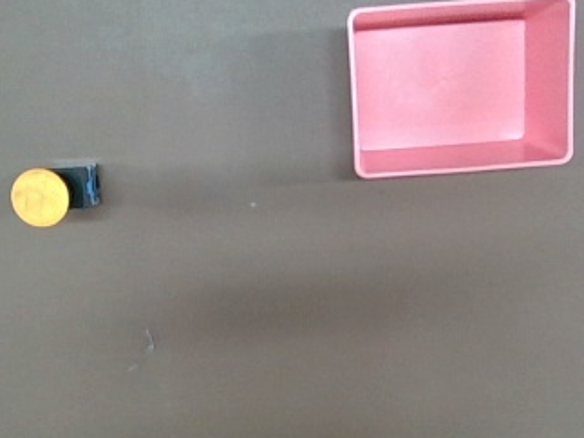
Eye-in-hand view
The real-world width of the pink box @ 460,82 is close to 150 millimeters.
To fit around the yellow cap @ 38,190, the fingers should spread 38 millimeters.
